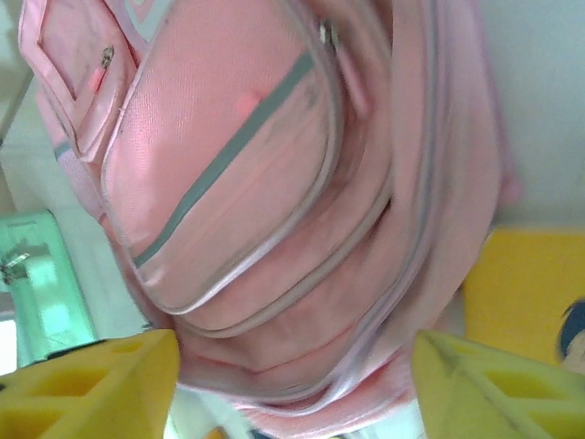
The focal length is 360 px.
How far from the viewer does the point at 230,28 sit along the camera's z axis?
189 mm

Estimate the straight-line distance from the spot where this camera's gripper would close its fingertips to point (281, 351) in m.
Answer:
0.12

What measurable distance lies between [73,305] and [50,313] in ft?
0.10

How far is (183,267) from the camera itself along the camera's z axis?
24.8 cm

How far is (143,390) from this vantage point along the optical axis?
7.5 cm

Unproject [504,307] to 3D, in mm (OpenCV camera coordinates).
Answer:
(102, 42, 171)

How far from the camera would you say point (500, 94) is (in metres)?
0.16

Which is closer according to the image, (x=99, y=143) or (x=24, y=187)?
(x=99, y=143)

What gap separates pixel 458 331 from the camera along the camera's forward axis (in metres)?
0.19

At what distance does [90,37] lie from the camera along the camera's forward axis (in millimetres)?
277

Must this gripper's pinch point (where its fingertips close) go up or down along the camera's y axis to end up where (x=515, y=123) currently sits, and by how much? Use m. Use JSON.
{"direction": "up", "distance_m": 0.077}

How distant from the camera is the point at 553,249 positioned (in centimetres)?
15.7

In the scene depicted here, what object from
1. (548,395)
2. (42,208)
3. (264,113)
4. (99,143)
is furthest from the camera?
(42,208)

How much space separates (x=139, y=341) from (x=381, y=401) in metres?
0.13

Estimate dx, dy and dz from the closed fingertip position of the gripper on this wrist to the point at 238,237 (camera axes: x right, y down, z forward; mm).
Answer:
(-32, -23, 119)

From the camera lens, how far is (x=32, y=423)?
6.0cm

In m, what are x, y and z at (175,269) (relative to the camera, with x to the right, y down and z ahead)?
(-0.082, 0.035, 0.255)

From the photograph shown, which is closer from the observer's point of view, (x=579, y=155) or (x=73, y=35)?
(x=579, y=155)

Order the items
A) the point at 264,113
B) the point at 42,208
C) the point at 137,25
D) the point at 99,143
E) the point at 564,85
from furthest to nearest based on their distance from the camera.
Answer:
the point at 42,208, the point at 99,143, the point at 137,25, the point at 264,113, the point at 564,85

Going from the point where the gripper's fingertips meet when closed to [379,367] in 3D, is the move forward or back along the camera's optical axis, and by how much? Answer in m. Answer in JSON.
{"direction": "forward", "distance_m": 0.078}

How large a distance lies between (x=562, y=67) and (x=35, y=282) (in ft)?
1.94

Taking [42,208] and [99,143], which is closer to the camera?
[99,143]

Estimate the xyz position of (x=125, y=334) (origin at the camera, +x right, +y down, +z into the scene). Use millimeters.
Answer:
(-216, 150, 467)

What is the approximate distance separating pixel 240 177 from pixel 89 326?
459 millimetres

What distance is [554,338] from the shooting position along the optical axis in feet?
0.53

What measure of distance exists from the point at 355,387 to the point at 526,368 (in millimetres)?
120
